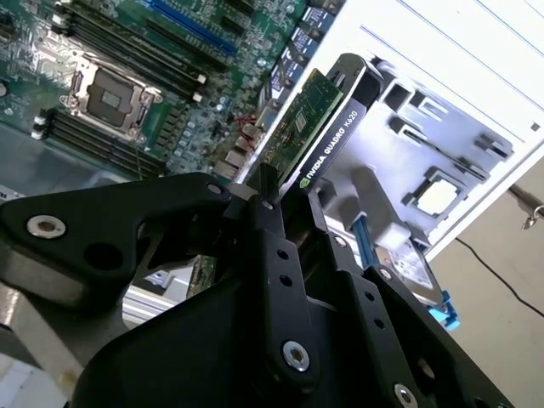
| farther object (point (79, 348) | point (463, 83)) | Point (463, 83). |
| point (64, 307) or point (161, 196) in front | Point (64, 307). |
| depth reading for point (112, 212) | 3 in. |
| point (349, 285) range from camera | 4 in. |
